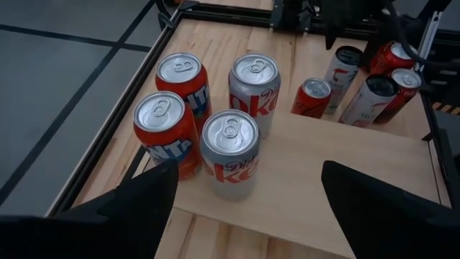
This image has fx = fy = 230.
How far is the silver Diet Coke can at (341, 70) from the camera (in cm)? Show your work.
Actual size ~ 13.8 cm
Opposite edges: (325, 110), (352, 47)
Size in the image = sqrt((352 - 325)**2 + (110 - 47)**2) = 69 px
Depth = focal length * actual size / size in the image = 230 * 13.8 / 69 = 46.0 cm
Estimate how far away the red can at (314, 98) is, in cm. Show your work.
Actual size ~ 6.3 cm
Opposite edges: (296, 93), (328, 103)
Size in the image = sqrt((328 - 296)**2 + (103 - 93)**2) = 34 px
Depth = focal length * actual size / size in the image = 230 * 6.3 / 34 = 42.6 cm
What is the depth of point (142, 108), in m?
0.25
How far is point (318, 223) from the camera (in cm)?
29.3
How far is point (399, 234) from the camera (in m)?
0.06
